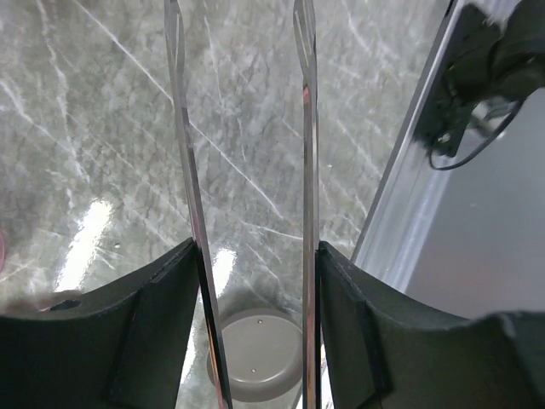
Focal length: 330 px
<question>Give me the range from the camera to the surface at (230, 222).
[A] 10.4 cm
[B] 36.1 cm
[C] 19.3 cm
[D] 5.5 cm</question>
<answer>B</answer>
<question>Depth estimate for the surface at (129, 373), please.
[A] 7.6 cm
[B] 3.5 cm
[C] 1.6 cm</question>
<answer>A</answer>
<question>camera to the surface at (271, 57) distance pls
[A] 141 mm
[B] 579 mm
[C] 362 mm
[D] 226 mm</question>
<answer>C</answer>
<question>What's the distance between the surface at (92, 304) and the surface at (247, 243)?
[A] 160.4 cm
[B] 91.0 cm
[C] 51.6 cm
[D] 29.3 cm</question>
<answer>D</answer>
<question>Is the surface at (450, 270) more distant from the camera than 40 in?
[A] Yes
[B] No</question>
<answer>B</answer>
